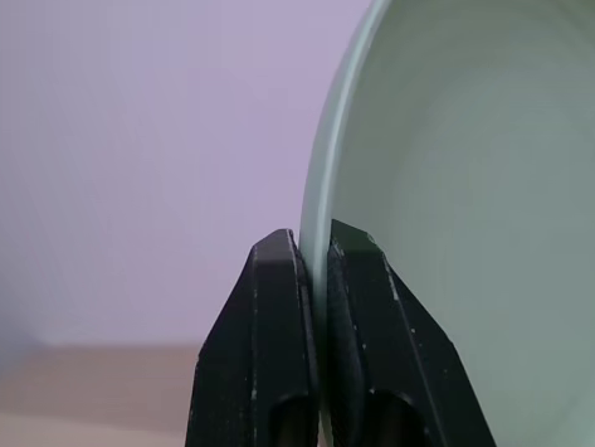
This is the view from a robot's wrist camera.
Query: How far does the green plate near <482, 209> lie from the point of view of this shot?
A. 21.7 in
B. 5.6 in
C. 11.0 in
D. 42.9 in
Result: B. 5.6 in
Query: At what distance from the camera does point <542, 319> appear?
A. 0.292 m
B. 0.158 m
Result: B. 0.158 m
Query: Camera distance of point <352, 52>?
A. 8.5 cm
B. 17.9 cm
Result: A. 8.5 cm
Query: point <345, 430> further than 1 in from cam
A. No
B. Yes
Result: B. Yes
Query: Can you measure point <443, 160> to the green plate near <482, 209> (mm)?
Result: 20 mm.
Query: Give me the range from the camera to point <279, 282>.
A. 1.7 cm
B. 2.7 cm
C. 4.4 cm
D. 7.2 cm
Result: D. 7.2 cm
